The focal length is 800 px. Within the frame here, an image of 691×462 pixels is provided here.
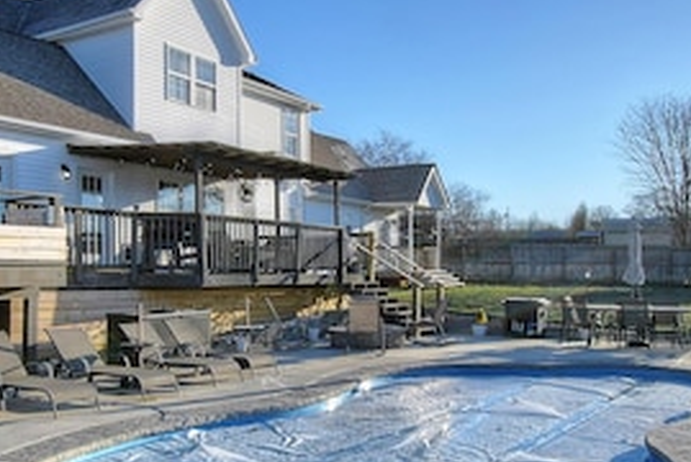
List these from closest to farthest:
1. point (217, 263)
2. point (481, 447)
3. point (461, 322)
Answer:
point (481, 447) → point (217, 263) → point (461, 322)

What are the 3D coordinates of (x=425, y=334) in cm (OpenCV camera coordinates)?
(198, 265, 1996)

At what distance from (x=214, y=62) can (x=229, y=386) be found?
440 inches

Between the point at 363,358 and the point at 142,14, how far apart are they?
924cm

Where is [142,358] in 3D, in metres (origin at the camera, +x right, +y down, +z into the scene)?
(-3.09, 1.94, 11.87)

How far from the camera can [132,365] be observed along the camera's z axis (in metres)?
11.9

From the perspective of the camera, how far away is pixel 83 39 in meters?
18.8

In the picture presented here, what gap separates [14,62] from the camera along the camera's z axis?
16814 millimetres

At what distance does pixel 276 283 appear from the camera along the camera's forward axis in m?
16.3

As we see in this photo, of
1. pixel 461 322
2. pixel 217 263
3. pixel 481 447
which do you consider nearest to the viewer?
pixel 481 447

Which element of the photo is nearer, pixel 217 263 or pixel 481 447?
pixel 481 447

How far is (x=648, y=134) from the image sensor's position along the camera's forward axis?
49474 millimetres

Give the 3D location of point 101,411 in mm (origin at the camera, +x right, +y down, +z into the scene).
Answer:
(-3014, 2237, 9589)

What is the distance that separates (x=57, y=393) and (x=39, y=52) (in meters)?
11.2

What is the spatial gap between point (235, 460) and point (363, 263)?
481 inches

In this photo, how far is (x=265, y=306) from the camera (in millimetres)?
17977

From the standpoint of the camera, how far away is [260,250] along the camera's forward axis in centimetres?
1697

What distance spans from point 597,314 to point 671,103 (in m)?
35.1

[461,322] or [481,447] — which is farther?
[461,322]

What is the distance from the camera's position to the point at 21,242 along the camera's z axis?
11204 millimetres

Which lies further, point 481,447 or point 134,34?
point 134,34

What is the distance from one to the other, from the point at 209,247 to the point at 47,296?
11.9 feet

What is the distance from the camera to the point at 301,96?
79.8ft
